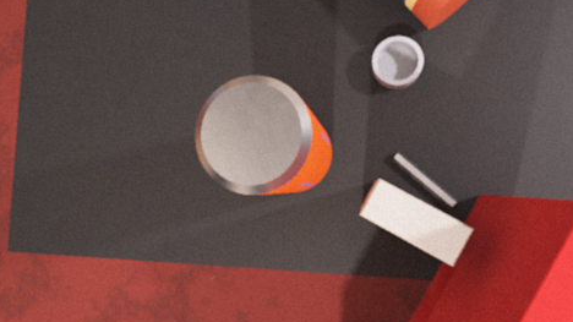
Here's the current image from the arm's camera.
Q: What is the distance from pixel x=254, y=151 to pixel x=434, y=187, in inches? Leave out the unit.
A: 6
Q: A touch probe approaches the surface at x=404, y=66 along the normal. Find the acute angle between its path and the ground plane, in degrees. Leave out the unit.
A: 90
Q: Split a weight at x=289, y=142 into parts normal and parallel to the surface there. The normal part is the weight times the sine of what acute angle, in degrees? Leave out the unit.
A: 90
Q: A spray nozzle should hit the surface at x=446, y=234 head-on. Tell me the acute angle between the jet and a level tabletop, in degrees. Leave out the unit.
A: 90
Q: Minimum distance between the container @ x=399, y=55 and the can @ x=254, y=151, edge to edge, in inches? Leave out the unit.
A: 2
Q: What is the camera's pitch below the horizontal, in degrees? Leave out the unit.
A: 81
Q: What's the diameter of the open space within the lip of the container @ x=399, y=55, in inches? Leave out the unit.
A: 1
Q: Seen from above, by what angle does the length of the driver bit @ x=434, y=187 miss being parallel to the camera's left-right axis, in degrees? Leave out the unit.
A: 42
